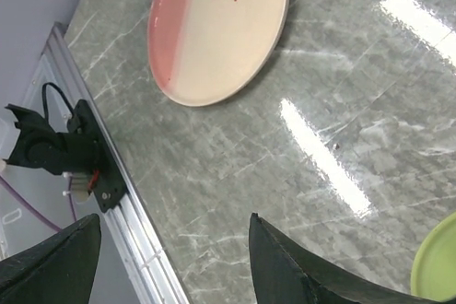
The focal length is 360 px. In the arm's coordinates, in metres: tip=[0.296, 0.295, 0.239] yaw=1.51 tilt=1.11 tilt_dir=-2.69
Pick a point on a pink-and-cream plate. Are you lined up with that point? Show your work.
Pink-and-cream plate: pixel (218, 10)
Spot straight below the gripper: (368, 205)
Gap right in the image ≈ -0.153 m
Gap up in the image ≈ 0.216 m
Image right, in the arm's axes = (cos(yaw), sin(yaw)) = (cos(1.51), sin(1.51)) = (0.061, 0.998)
Image up, in the arm's axes = (-sin(yaw), cos(yaw)) = (-0.998, 0.061)
Move = gap right × image right + gap up × image up = -0.153 × (0.061, 0.998) + 0.216 × (-0.998, 0.061) = (-0.225, -0.140) m
Goal = tip + move = (0.296, 0.295) + (-0.225, -0.140) = (0.071, 0.155) m
Length of the move = √((-0.225)² + (-0.140)²) = 0.265 m
Lined up (within 0.02 m)? 0.265 ≥ 0.02, so no
